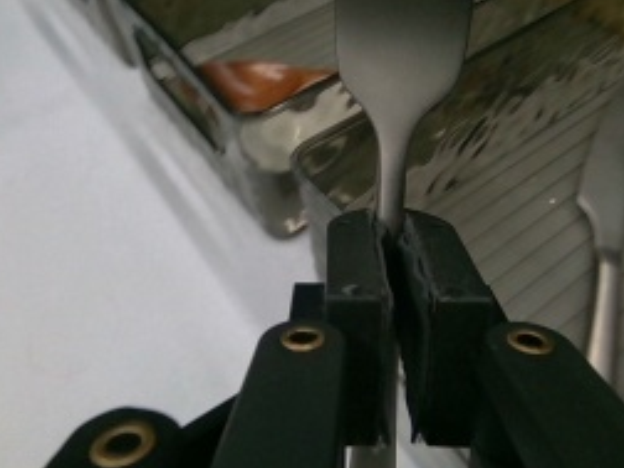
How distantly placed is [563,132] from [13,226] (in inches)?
11.06

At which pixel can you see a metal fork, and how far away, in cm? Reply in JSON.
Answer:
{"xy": [412, 1], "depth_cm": 9.0}

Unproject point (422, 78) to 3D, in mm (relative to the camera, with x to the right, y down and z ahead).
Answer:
(19, -27, 92)

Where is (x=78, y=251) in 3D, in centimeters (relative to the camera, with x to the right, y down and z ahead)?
(-11.0, 0.8, 25.8)

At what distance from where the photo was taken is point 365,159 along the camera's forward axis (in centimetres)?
20.4

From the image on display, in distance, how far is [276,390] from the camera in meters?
0.060

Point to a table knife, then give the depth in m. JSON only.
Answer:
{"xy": [610, 182], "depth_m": 0.244}

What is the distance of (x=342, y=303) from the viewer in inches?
2.89

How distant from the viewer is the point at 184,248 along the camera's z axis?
25.2 cm

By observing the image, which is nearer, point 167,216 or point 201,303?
point 201,303

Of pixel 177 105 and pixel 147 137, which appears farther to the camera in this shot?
pixel 147 137

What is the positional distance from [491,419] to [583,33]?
22.2cm

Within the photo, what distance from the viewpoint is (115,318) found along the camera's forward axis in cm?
23.5

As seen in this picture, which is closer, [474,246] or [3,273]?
[474,246]

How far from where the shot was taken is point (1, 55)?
0.371m

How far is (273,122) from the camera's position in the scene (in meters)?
0.195

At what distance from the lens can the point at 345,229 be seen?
0.094 meters

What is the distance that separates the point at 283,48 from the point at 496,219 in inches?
7.01

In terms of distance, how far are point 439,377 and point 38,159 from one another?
0.948ft
